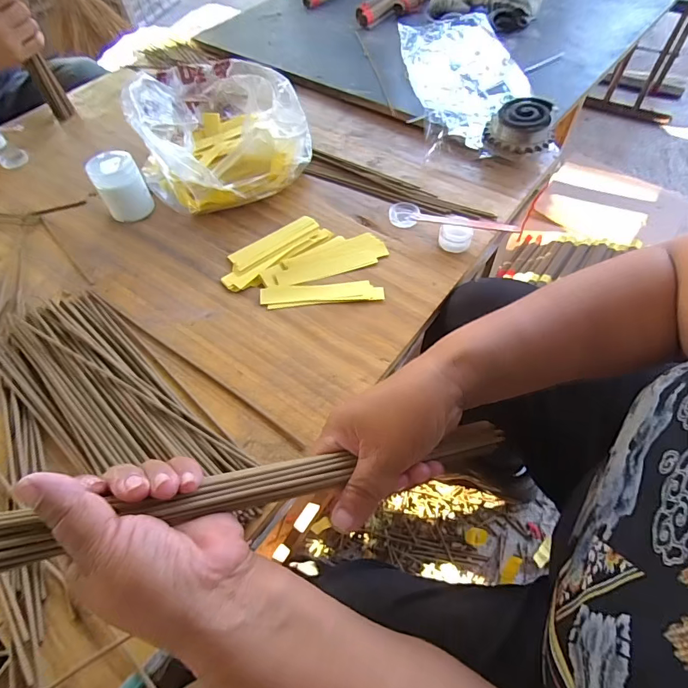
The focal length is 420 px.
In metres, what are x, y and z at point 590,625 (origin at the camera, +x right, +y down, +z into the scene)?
(0.114, 0.130, 0.193)

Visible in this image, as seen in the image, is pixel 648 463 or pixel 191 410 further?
pixel 191 410

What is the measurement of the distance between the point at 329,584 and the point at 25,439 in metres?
0.294

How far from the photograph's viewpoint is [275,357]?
41.5 centimetres

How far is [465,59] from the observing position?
25.64 inches

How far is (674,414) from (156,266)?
0.494m

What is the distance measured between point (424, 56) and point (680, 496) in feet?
2.311

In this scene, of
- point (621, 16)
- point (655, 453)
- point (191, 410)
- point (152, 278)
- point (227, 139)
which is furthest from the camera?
point (621, 16)

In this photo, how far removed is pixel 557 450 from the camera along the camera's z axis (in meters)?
0.423

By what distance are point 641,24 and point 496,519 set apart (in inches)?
35.17

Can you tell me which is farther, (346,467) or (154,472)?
(346,467)

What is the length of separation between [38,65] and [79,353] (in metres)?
0.541

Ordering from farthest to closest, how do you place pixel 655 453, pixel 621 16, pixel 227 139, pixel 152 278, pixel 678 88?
pixel 678 88 > pixel 621 16 > pixel 227 139 > pixel 152 278 > pixel 655 453

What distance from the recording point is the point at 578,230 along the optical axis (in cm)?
108.1

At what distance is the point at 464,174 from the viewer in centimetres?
56.2

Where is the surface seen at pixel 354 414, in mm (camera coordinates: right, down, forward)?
(7, 44, 261)

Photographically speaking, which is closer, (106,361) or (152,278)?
(106,361)

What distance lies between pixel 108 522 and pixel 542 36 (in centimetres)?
93.0

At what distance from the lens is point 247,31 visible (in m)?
0.807

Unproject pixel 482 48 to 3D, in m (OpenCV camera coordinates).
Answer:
(0.221, -0.470, 0.665)

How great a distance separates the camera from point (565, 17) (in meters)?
0.762

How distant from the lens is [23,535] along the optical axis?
20.0 cm

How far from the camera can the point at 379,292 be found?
0.454 meters
